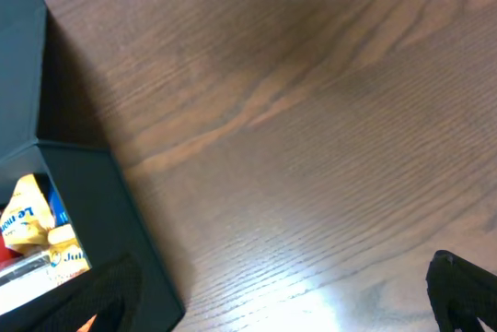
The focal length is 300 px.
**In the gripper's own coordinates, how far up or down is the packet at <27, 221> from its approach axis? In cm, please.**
Down: 8.0 centimetres

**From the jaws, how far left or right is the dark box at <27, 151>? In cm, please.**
Left: 19.2 centimetres

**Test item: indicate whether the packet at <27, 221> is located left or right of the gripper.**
Left

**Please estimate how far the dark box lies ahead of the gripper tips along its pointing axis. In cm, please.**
Approximately 13.4 centimetres

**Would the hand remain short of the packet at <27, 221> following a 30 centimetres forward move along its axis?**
No

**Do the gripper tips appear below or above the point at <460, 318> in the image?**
Above

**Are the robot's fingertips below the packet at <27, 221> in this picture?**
Yes

